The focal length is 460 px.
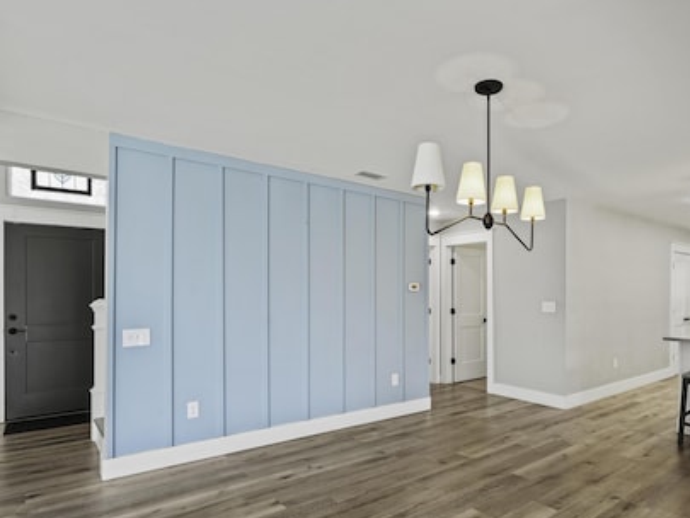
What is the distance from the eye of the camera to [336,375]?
4493mm

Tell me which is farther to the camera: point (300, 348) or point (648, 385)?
point (648, 385)

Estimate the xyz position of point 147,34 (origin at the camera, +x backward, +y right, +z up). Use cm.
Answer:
(-233, -88, 101)

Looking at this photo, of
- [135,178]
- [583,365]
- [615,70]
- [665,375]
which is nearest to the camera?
[615,70]

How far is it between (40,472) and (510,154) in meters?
4.38

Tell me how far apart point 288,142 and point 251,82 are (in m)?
0.95

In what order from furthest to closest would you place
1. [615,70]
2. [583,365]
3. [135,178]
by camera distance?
[583,365], [135,178], [615,70]

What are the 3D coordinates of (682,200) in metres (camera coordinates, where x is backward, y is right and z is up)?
(-4.97, 4.01, 0.70)

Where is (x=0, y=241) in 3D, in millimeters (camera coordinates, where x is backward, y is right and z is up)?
(-5223, -3424, 147)

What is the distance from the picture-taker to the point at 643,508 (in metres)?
2.48

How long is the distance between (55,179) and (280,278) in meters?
3.00

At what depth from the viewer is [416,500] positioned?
9.17 ft

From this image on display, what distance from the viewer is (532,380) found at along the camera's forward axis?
17.3 feet

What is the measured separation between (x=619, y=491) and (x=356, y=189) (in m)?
3.45

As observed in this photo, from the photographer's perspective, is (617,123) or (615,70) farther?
(617,123)

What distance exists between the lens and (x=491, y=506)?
104 inches

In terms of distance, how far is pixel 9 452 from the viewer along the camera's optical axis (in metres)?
4.17

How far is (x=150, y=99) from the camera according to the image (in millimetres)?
3051

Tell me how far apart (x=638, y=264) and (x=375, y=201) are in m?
4.00

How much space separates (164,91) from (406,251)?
9.42 feet

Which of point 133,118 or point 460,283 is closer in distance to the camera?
point 133,118

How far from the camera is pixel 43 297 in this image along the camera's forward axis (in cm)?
538

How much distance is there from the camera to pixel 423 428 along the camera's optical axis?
4367mm
